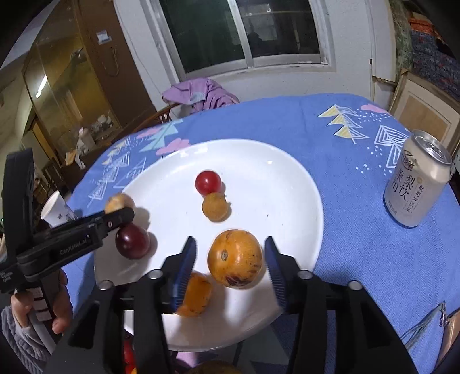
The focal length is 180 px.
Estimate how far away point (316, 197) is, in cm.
14.1
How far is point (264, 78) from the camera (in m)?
0.971
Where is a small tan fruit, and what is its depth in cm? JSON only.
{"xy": [215, 206], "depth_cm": 17.5}
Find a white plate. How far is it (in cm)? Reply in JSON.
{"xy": [259, 161], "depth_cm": 21.5}
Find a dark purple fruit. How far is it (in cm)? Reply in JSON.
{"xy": [132, 241], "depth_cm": 15.4}
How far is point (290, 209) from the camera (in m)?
0.166
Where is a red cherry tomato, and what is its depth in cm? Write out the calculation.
Position in the image: (208, 182)
Edges: (195, 187), (220, 178)
Apparent size = √((220 − 195)² + (187 − 178)²) = 27 px
Actual size ≈ 3.1 cm
Distance from the camera = focal length × actual size / apparent size = 180 × 3.1 / 27 = 20.7 cm
